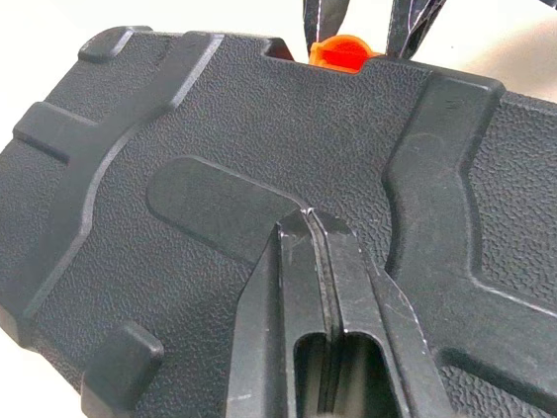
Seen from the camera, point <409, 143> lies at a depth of 0.126 meters.
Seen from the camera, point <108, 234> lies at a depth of 0.146 meters.
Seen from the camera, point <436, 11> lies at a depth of 0.138 meters.
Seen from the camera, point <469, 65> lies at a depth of 0.161 meters.
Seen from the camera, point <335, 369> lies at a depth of 0.066 meters.
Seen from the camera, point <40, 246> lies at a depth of 0.153 meters.
